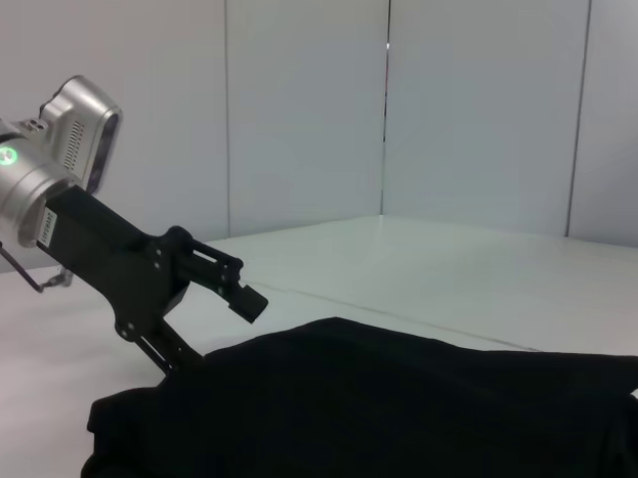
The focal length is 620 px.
From the camera, the point at column 606, row 105 is more distant than the point at column 606, row 434 by 63.8 cm.
The vector from the point at column 606, row 434 to the point at column 237, row 71 has a length of 85.1 cm.
The z-distance from the camera to the point at column 602, row 230 is 103.4 cm.
Between the point at column 388, row 38 and the point at column 602, row 230, the distance is 57.8 cm.
